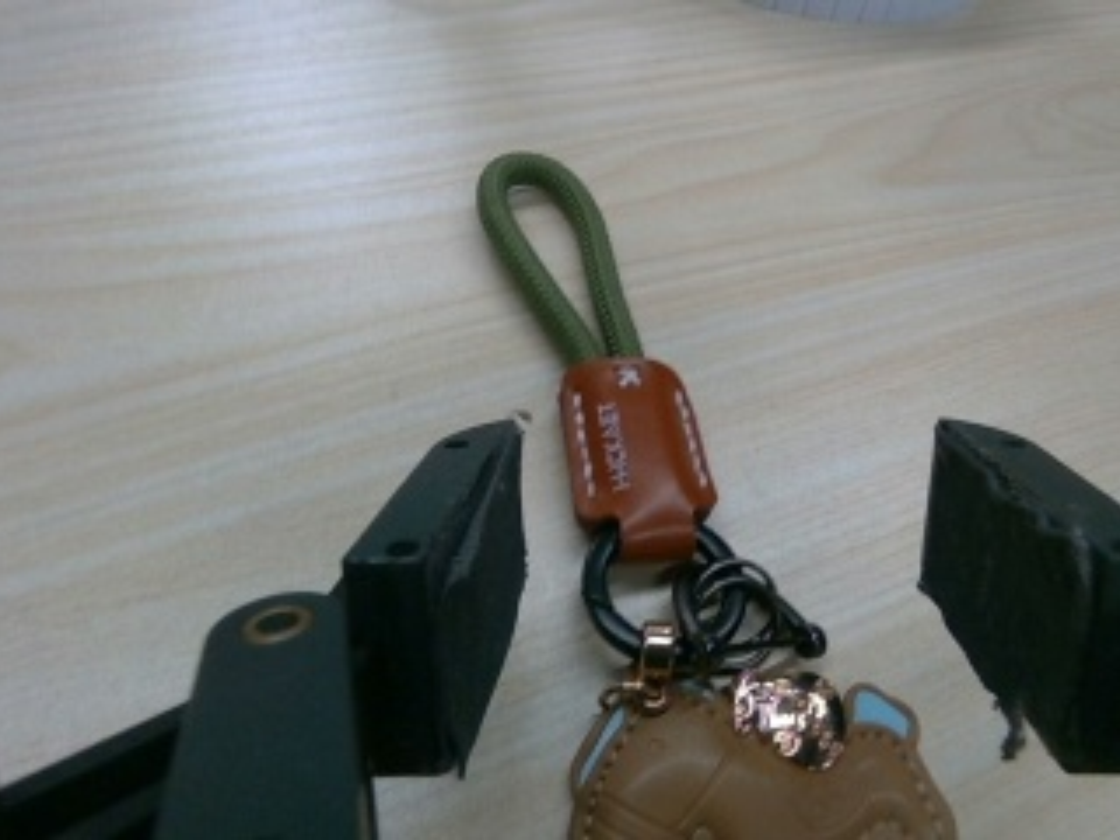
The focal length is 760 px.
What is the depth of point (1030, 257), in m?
0.199
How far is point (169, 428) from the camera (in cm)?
13.4
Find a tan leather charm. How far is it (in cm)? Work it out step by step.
Location: (635, 456)
Edges: (572, 469), (700, 449)
Size in pixels = √((700 − 572)² + (469 − 449)²) = 130 px
True size ≈ 2.3 cm
Depth = focal length × true size / size in pixels = 760 × 2.3 / 130 = 13.4 cm
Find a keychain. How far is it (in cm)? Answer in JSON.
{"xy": [729, 754], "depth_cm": 11.0}
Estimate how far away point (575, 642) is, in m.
0.123
